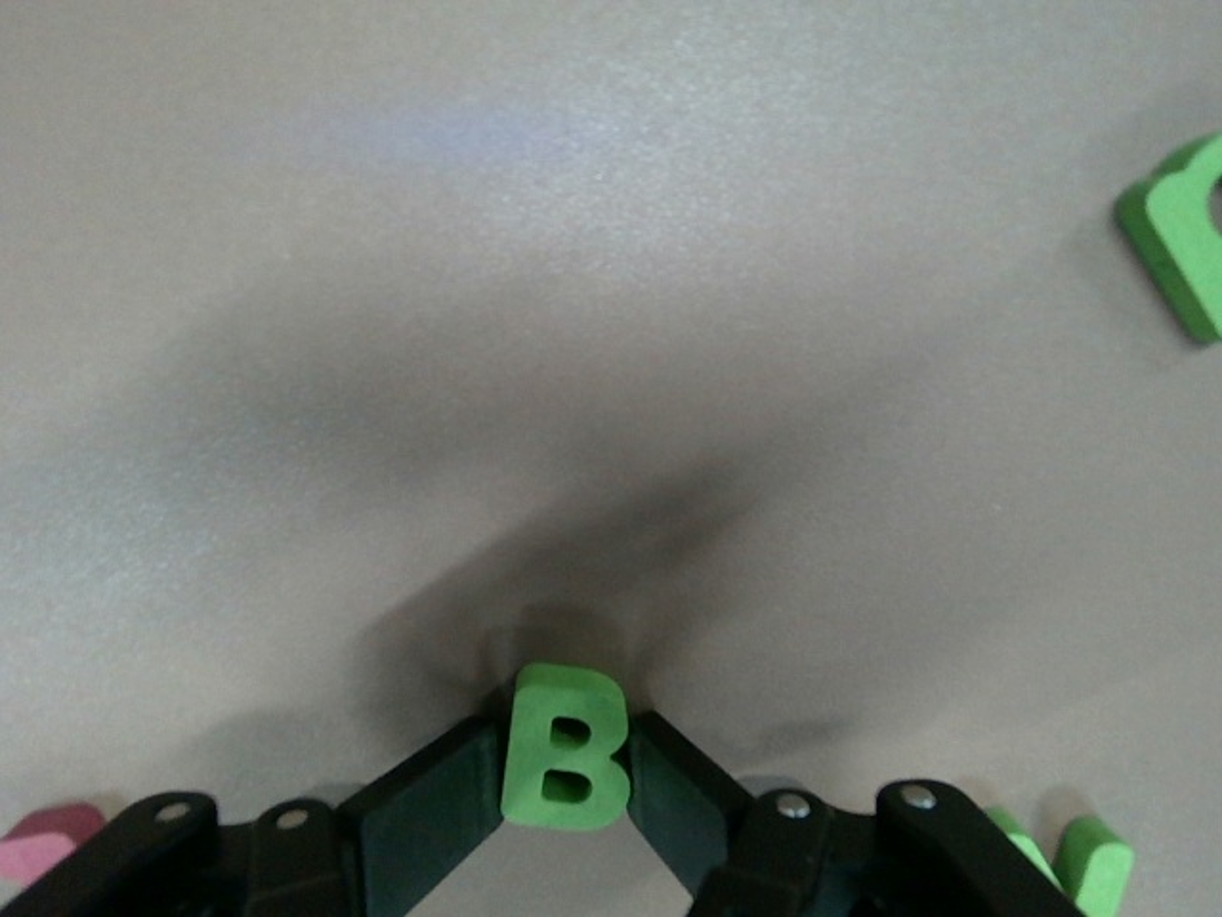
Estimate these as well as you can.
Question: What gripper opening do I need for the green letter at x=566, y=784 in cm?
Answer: 2.0 cm

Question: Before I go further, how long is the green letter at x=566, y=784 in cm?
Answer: 3.1 cm

